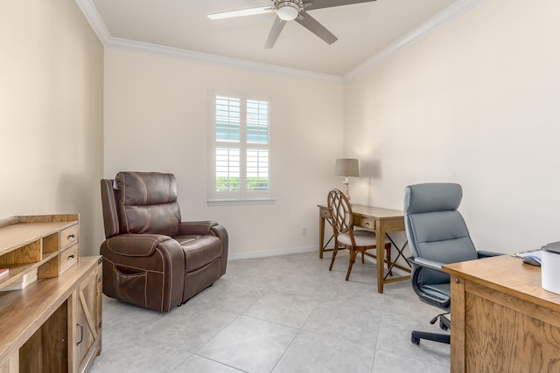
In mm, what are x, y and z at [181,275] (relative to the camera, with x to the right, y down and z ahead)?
(-794, 720, 2162)

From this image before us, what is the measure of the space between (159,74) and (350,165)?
2.61 m

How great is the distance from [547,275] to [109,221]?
280 centimetres

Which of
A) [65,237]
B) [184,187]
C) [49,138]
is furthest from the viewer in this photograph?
[184,187]

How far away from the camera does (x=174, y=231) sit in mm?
2816

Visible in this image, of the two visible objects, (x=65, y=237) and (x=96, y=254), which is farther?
(x=96, y=254)

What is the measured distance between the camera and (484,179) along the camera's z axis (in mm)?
2180

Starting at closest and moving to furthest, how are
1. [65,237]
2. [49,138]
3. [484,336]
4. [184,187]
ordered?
[484,336] < [65,237] < [49,138] < [184,187]

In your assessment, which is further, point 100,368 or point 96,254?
point 96,254

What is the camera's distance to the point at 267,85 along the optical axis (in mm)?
3699

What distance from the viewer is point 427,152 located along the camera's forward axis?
8.93ft

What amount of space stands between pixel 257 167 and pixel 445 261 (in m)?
2.49

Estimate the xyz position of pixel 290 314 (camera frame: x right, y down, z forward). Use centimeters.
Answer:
(9, 103, 217)

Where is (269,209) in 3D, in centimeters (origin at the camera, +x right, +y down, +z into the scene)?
(-15, 32, 374)

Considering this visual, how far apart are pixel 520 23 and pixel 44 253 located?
3312mm

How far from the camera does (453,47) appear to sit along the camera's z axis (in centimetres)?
245

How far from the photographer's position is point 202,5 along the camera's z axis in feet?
7.89

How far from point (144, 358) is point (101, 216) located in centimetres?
194

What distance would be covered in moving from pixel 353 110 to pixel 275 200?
1736mm

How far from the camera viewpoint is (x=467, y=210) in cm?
233

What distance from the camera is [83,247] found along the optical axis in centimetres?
248

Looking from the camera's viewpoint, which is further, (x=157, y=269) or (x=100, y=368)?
(x=157, y=269)

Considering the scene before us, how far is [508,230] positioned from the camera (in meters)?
2.02
